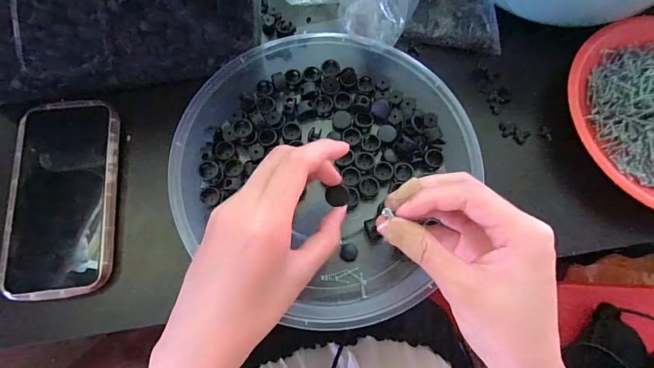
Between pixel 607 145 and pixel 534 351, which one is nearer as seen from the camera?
pixel 534 351

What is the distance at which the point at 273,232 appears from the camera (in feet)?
0.64

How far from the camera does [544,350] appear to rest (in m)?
0.20

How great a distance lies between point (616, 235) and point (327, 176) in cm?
27.2

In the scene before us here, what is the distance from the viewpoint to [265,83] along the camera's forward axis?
0.34m

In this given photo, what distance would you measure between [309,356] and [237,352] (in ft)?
0.93

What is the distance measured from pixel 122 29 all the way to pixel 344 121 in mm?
181

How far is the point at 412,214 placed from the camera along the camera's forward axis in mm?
216

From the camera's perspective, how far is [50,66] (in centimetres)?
29.6

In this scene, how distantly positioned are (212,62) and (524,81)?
12.04 inches

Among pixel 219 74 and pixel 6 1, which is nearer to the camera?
pixel 6 1

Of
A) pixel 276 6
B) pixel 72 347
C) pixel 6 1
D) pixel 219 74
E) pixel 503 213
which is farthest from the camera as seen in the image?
pixel 72 347

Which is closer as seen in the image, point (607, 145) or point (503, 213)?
point (503, 213)

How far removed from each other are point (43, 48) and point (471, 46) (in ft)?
1.18

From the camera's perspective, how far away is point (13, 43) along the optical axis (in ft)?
0.87

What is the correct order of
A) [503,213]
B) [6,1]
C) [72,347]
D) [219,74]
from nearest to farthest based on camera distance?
1. [503,213]
2. [6,1]
3. [219,74]
4. [72,347]

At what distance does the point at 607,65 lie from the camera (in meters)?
0.34

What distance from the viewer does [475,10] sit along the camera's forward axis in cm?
34.9

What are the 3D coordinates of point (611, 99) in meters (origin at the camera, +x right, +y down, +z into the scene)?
(0.251, -0.074, 0.329)

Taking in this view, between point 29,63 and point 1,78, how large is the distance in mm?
32

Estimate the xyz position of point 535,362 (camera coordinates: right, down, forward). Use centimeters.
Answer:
(11.1, 9.5, 19.9)

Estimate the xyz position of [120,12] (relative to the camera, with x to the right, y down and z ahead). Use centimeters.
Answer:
(-13.8, -11.5, 25.1)

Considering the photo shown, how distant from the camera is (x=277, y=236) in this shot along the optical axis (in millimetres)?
198
